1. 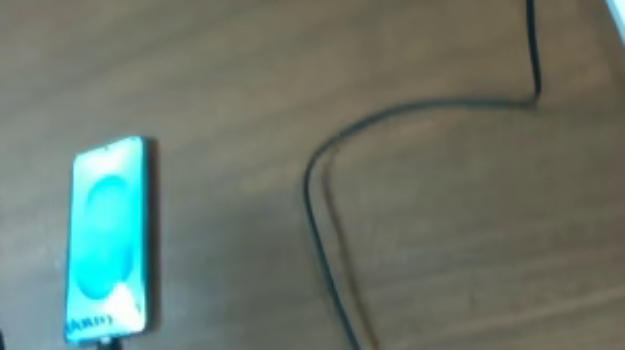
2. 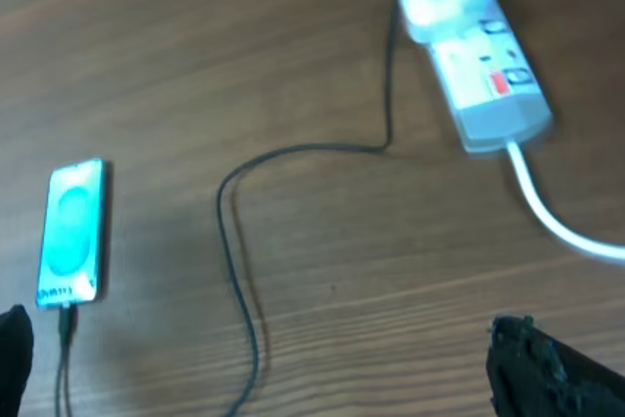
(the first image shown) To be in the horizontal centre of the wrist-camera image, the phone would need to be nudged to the right.
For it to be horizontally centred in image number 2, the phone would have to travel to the right.
